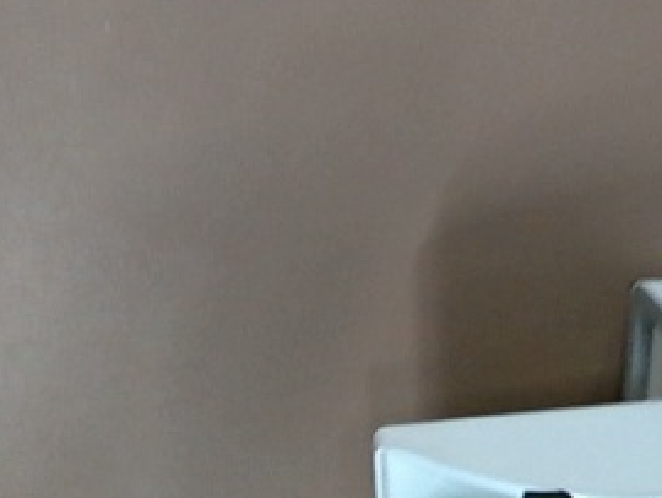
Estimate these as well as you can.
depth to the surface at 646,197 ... 429 mm
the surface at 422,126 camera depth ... 406 mm
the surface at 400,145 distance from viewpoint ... 409 mm
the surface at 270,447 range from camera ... 470 mm
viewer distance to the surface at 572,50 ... 397 mm
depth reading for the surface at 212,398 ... 456 mm
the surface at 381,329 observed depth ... 448 mm
